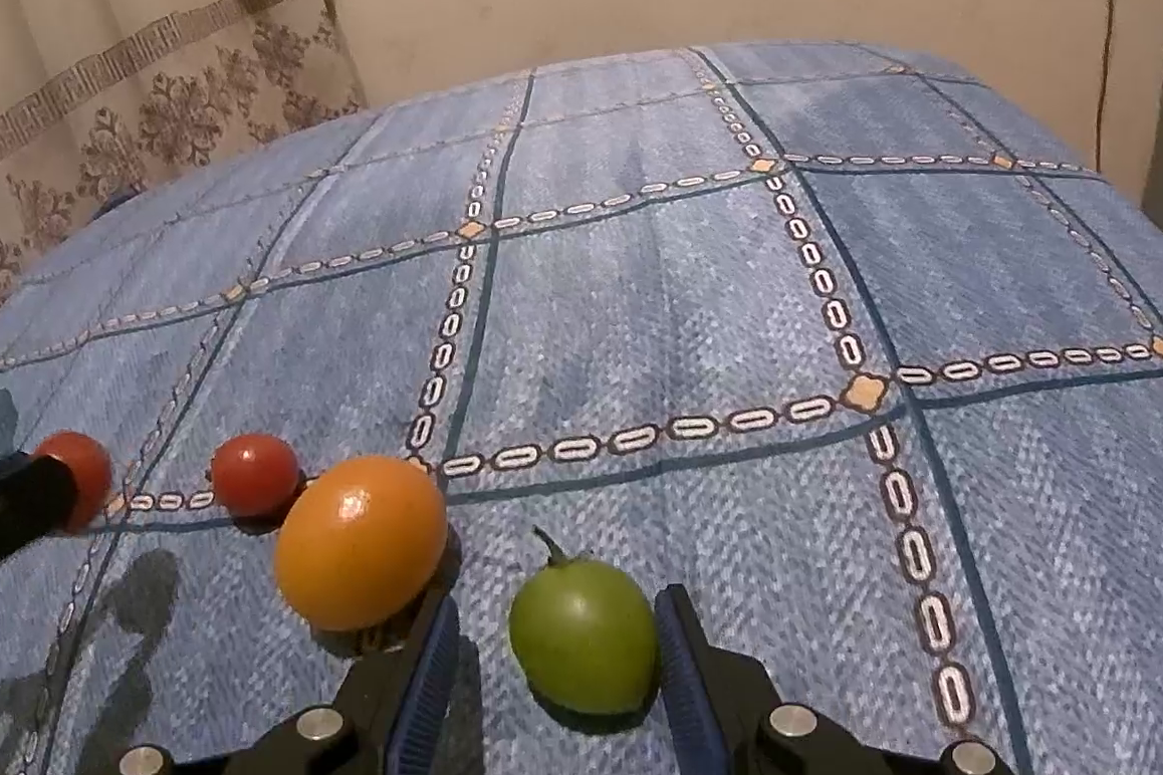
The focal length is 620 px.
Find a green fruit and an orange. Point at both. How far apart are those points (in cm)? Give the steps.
Green fruit: pixel (580, 620), depth: about 10.9 cm
Orange: pixel (363, 539), depth: about 12.6 cm
Difference in the image plane: about 4.7 cm
Depth difference = 12.6 - 10.9 = 1.7 cm
Straight-line distance = sqrt(difference in the image plane^2 + depth difference^2) = sqrt(4.7^2 + 1.7^2) = 5.0 cm
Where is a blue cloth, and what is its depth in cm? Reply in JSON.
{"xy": [798, 335], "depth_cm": 16.9}
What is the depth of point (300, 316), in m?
0.242
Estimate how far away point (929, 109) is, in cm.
24.9
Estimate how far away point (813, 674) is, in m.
0.110
